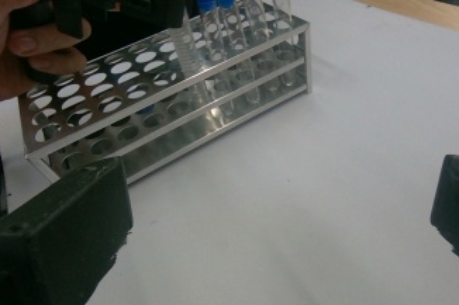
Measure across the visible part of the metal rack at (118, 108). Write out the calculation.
Real span ≈ 24.1 cm
Edge pixels: (29, 160), (308, 28)
Span in the image = √((308 − 29)² + (160 − 28)²) = 309 px
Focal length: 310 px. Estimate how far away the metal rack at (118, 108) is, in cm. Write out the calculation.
Distance from the camera = focal length × real span / span in the image = 310 × 24.1 / 309 = 24.2 cm
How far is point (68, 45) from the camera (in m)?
0.234
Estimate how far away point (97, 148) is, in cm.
24.7
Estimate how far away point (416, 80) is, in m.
0.305
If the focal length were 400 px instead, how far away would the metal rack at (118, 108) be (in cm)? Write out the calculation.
Distance from the camera = focal length × real span / span in the image = 400 × 24.1 / 309 = 31.2 cm
